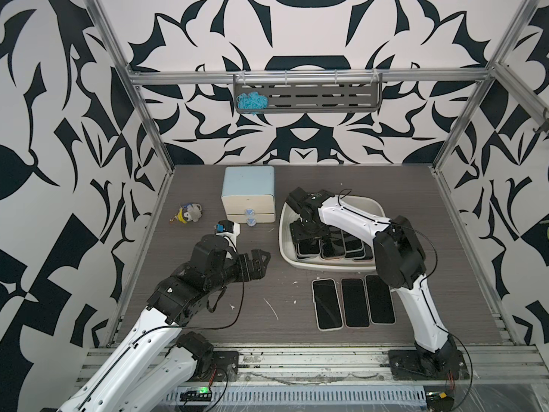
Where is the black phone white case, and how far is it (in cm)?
(354, 297), 86.2 cm
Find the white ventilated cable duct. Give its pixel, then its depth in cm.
(297, 394), 71.7 cm
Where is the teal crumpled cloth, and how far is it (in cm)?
(253, 100), 92.2 cm
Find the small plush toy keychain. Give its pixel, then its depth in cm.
(190, 211), 101.4 cm
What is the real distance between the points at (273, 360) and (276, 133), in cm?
79.1
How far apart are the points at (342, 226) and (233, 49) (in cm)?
64.6
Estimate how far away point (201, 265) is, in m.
0.537
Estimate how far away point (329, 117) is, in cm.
109.2
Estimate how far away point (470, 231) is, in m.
1.068
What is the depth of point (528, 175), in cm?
80.4
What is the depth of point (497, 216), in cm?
92.3
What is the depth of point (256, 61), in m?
0.923
